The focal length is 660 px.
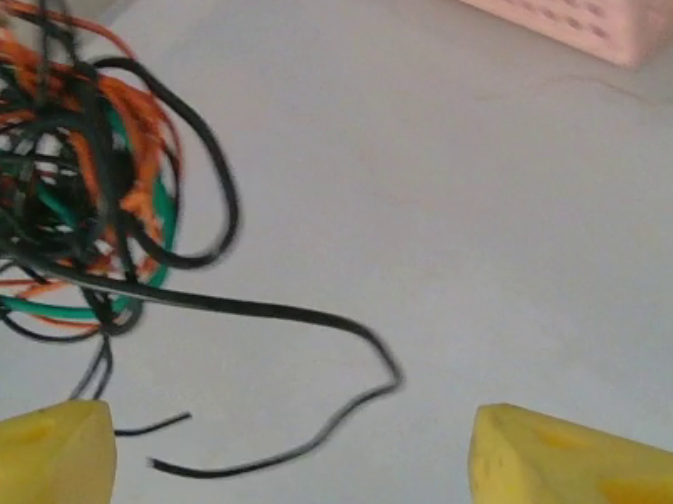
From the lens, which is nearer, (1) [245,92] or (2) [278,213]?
(2) [278,213]

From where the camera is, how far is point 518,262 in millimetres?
302

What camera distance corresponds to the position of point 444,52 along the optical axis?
1.263ft

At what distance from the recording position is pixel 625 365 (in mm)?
264

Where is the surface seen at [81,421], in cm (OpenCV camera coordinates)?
(-3.2, 2.1, 8.2)

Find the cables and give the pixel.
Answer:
(2, 129)

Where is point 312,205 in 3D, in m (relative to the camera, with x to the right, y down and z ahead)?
(-0.014, -0.027, 0.368)

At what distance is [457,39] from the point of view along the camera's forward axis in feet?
1.266

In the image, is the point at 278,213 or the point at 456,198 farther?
the point at 278,213

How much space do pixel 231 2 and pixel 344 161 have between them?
0.219 meters

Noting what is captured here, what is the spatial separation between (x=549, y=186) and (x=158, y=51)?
1.132ft

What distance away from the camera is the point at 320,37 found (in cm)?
44.0

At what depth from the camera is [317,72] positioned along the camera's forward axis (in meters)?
0.423

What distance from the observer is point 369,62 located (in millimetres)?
407

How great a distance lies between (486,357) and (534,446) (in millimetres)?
211

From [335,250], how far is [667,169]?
157mm

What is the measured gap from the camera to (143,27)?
21.57 inches

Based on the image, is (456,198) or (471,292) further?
(456,198)
